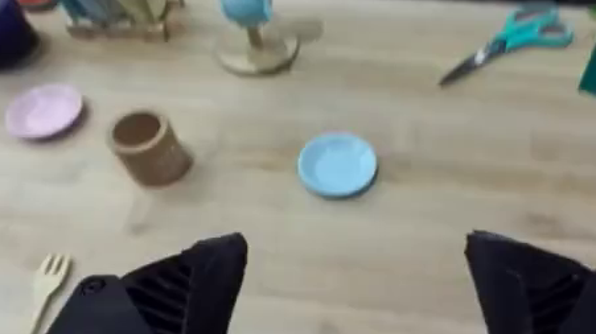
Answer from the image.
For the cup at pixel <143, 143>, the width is 54 millimeters.
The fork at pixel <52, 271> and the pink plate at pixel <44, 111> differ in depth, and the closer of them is the fork.
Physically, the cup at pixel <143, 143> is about 76 millimeters in length.
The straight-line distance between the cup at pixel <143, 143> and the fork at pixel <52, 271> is 145 millimeters.
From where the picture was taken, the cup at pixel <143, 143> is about 482 millimeters away.
